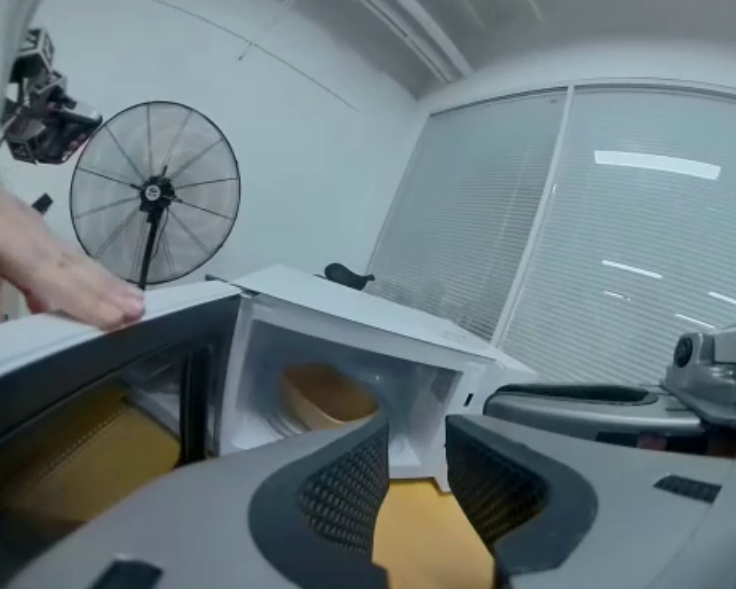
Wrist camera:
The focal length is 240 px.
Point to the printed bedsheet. This image doesn't seem to have a printed bedsheet in it.
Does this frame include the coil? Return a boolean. false
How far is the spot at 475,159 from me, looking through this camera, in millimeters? The camera is 1222 millimeters from the spot at 475,159.
